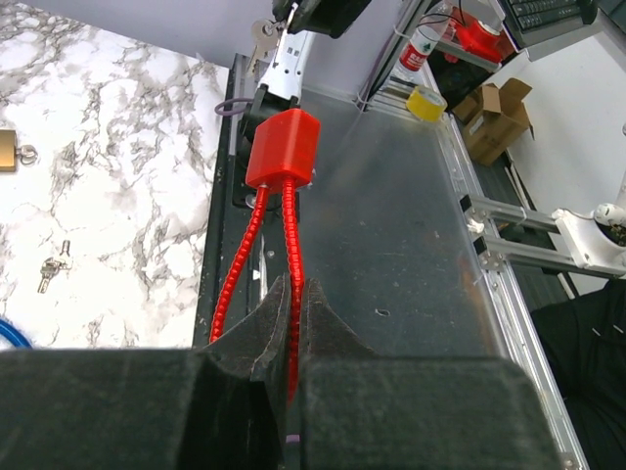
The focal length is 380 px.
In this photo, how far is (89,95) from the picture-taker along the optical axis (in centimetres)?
61.9

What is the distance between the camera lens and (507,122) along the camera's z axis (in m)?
2.35

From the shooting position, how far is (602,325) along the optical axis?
31.84 inches

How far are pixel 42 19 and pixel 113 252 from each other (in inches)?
19.42

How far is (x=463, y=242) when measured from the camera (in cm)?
77.4

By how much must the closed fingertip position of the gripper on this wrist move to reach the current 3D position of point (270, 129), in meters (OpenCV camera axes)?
(-0.014, -0.068, 0.024)

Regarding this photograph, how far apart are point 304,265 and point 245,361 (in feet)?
1.73

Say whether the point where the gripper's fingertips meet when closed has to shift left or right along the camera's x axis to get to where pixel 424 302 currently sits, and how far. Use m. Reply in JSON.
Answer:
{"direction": "right", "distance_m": 0.191}

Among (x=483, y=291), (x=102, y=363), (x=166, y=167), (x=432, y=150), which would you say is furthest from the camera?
(x=432, y=150)

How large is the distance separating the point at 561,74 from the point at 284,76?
2.48m

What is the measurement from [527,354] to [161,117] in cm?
76.6

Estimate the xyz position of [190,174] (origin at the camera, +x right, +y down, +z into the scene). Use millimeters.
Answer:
(-200, -104, 611)

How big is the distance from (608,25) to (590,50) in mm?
129

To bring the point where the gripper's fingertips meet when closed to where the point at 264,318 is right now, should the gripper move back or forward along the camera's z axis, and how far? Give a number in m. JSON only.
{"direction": "back", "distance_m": 0.049}

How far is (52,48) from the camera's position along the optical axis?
25.33 inches

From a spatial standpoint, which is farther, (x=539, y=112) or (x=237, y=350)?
(x=539, y=112)

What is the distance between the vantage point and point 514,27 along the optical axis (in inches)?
21.60

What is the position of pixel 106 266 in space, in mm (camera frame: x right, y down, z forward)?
(-266, 34, 483)

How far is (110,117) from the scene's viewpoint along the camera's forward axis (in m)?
0.61

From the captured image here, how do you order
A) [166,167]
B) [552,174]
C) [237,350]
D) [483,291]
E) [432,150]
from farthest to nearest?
[552,174]
[432,150]
[483,291]
[166,167]
[237,350]

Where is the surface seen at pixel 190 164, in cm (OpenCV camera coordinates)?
(-20.3, -12.1, 62.0)

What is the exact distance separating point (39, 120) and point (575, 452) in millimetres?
966

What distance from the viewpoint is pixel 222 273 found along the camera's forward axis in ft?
1.77

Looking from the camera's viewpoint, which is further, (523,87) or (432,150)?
(523,87)

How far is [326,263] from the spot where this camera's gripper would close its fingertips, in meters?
0.47

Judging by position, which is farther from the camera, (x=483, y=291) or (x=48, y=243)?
(x=483, y=291)

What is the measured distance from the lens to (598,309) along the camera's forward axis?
33.00 inches
